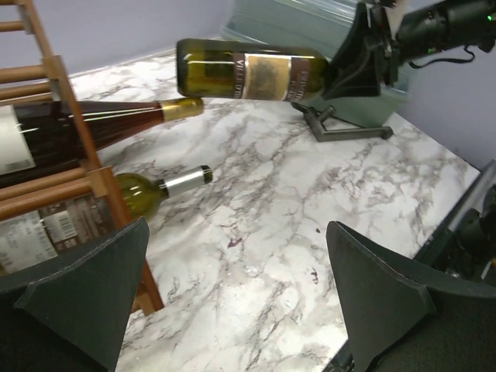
Considering only the image's vertical axis, the way the wine bottle at (221, 69) lies from the wine rack at (94, 178) is up.
To be horizontally centred in the photo, the wine rack at (94, 178) would need to move right.
Relative to the olive-green bottle at (143, 194), the wine bottle at (221, 69) is, in the camera's directions, 0.098 m right, 0.156 m up and 0.004 m back.
